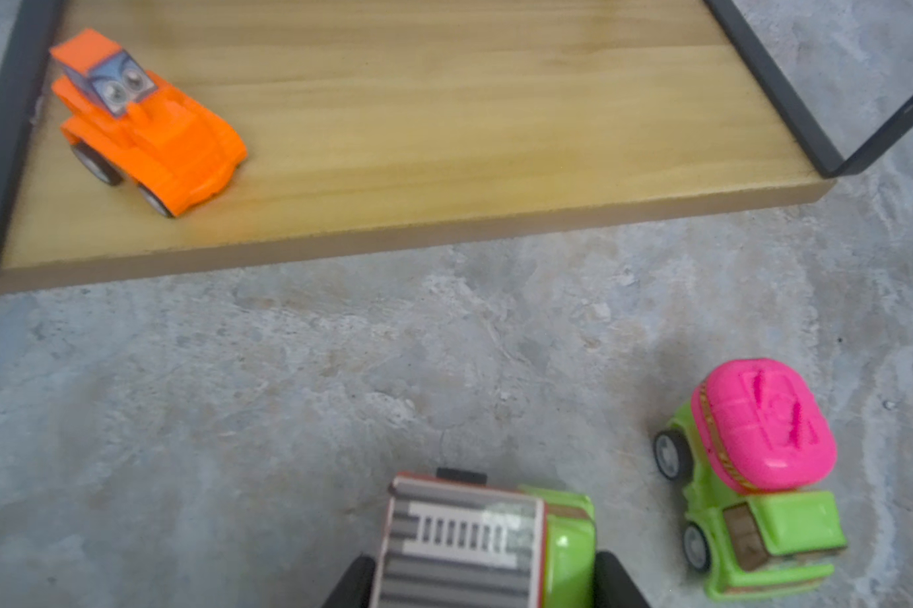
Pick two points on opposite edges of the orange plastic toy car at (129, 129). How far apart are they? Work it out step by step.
Physical size ≈ 3.3 cm
Endpoints: (96, 176), (165, 80)
Size in the image = sqrt((165 - 96)^2 + (176 - 80)^2) = 118 px
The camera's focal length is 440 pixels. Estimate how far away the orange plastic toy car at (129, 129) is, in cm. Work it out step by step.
Depth = focal length * physical size / size in the image = 440 * 3.3 / 118 = 12.3 cm
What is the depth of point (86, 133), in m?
0.123
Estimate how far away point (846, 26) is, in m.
0.241
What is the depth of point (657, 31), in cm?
20.1
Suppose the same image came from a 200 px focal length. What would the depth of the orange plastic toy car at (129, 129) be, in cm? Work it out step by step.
Depth = focal length * physical size / size in the image = 200 * 3.3 / 118 = 5.6 cm
